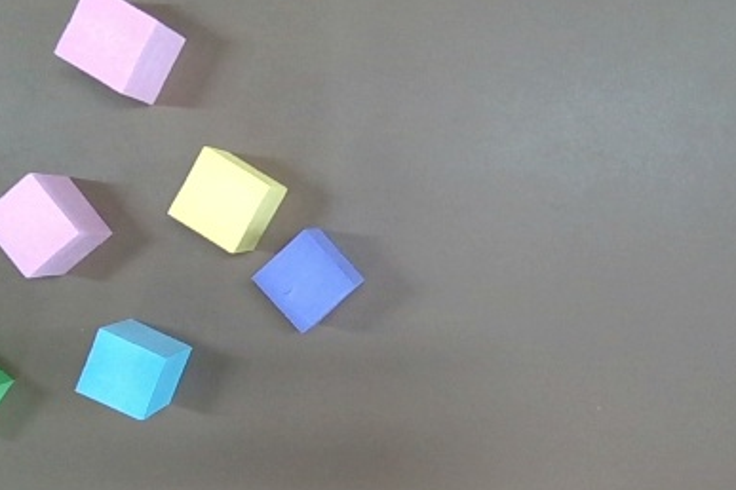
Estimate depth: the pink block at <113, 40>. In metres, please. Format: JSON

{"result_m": 0.560}

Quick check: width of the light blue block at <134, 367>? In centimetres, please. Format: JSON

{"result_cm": 7.3}

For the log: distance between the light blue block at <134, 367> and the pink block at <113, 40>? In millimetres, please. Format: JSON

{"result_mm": 256}

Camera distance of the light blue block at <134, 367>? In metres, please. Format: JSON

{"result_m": 0.605}

